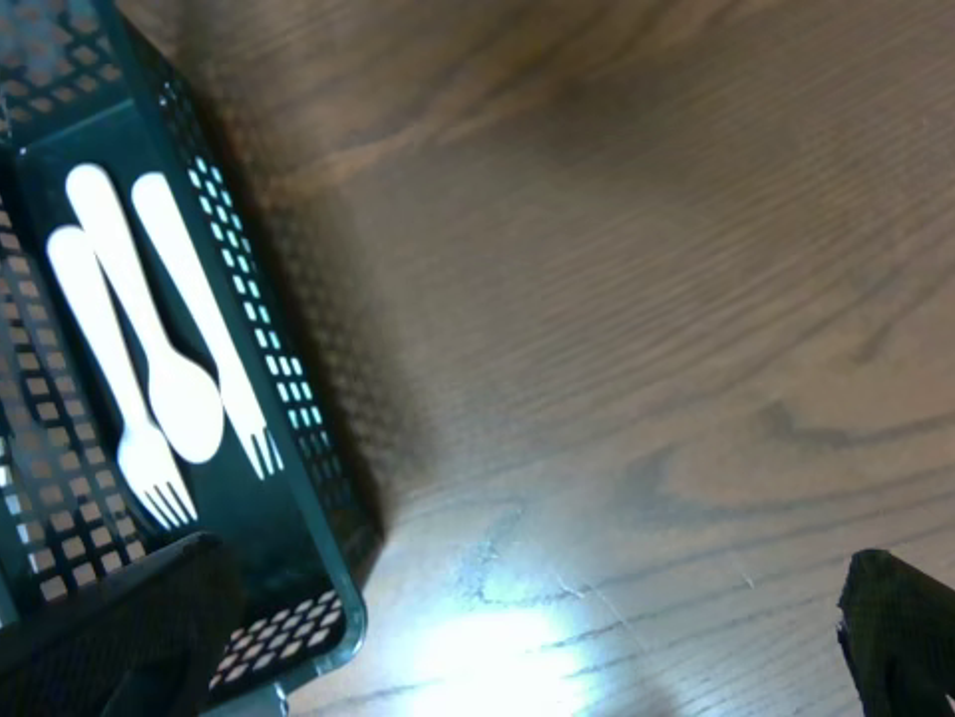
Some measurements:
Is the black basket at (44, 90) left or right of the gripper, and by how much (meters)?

0.231 m left

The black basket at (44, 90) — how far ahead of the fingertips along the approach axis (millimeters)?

249 mm

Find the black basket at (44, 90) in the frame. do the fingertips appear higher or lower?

lower

